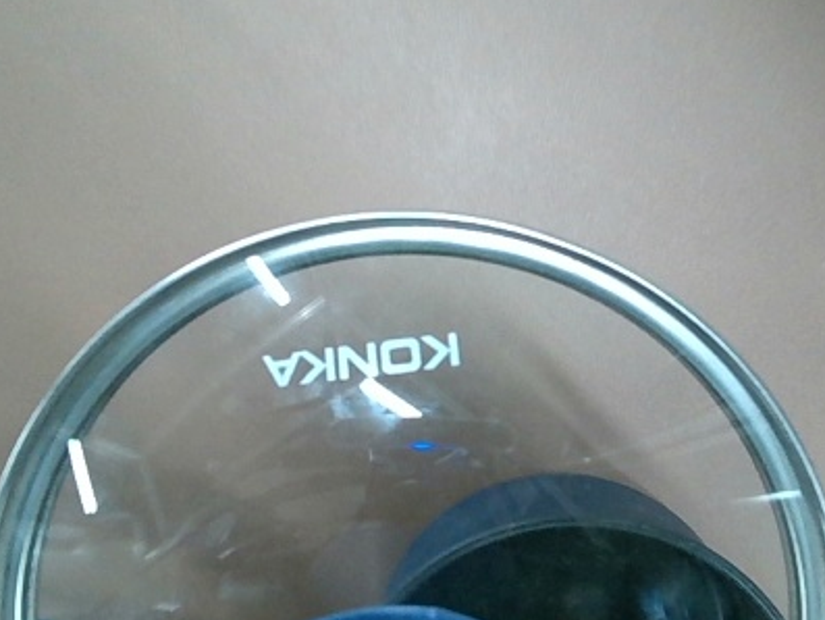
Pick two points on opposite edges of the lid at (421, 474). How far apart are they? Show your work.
Actual size ≈ 16.0 cm
Edge pixels: (6, 471), (814, 478)
Size in the image = √((814 - 6)² + (478 - 471)²) = 808 px
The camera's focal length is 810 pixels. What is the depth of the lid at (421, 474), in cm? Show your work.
Distance from the camera = focal length × actual size / size in the image = 810 × 16.0 / 808 = 16.0 cm
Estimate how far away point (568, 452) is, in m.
0.260
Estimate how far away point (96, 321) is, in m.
0.353
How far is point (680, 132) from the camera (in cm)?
34.0
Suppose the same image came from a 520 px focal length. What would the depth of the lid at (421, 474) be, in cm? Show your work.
Distance from the camera = focal length × actual size / size in the image = 520 × 16.0 / 808 = 10.3 cm
